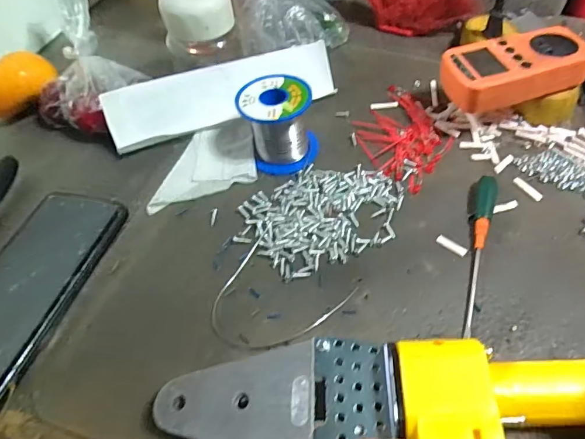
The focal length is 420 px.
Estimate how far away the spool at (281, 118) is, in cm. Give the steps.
Endpoints: (276, 74), (276, 175)
True size ≈ 9.2 cm
Apparent size = 175 - 74 = 101 px
Depth = focal length * true size / apparent size = 420 * 9.2 / 101 = 38.3 cm
